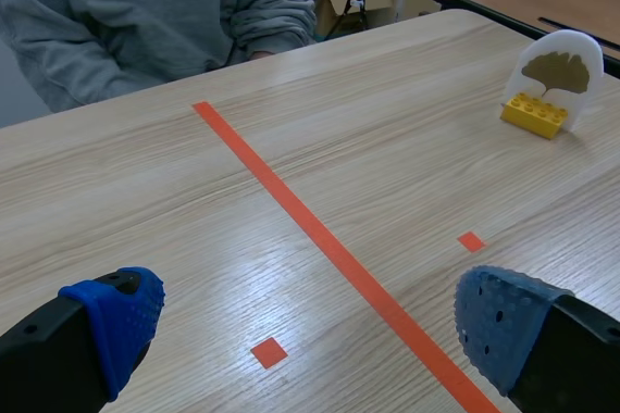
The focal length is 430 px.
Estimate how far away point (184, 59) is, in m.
0.688
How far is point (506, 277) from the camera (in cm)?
9.5
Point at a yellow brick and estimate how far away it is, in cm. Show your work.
Position in the image: (536, 113)
Endpoints: (506, 103), (562, 127)
Size in the image = sqrt((562 - 506)^2 + (127 - 103)^2) = 61 px
Actual size: about 6.7 cm
Depth = focal length * actual size / size in the image = 430 * 6.7 / 61 = 47.2 cm
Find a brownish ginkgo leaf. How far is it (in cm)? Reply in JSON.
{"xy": [559, 71], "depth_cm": 47.9}
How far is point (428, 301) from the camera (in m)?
0.347
